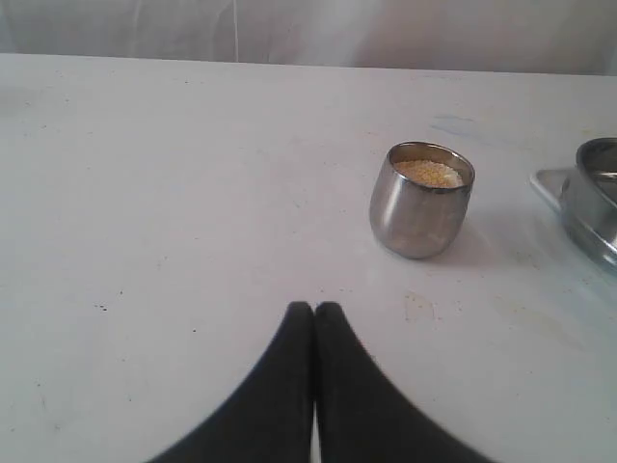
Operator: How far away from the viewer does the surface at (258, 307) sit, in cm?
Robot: 32.7
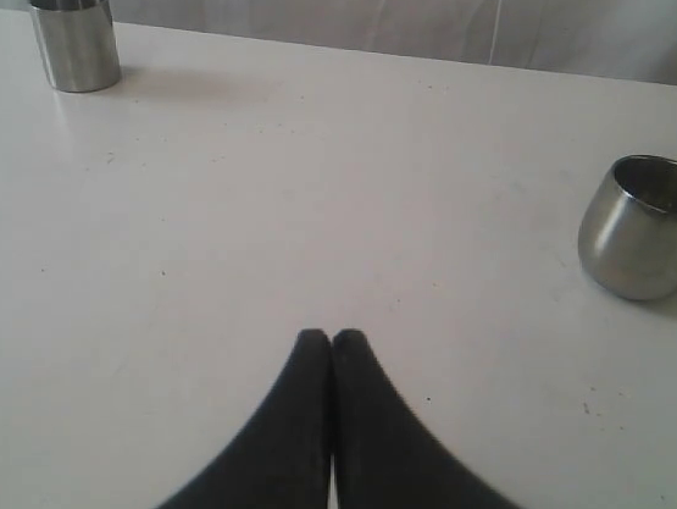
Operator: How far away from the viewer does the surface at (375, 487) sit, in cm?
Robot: 6.9
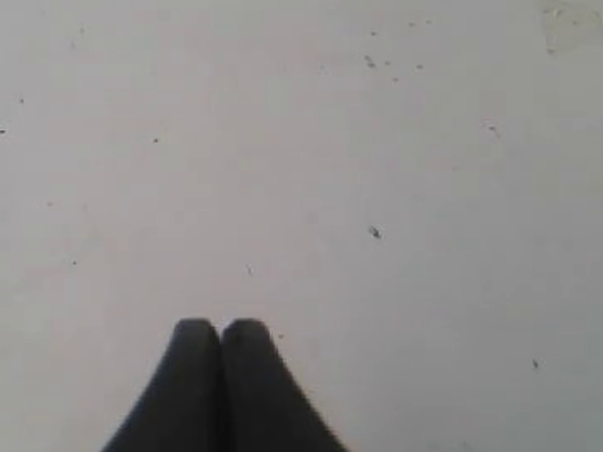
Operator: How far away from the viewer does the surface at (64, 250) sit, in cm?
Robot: 26.2
